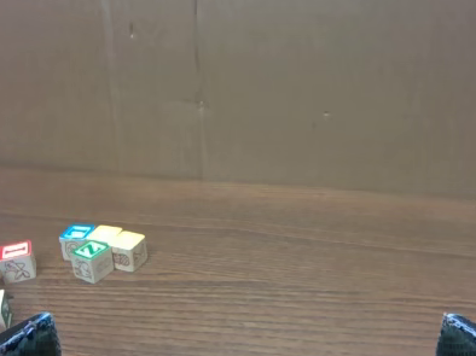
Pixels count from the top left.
The off-center distance of the pale block at [16, 254] from the gripper centerline is 9.3 inches to the left.
The small wooden block at [92, 263] sits 13.5 inches from the gripper's fingertips.
Projected onto the approach axis, the distance from the fingertips to the pale block at [16, 254] comes to 10.3 inches.
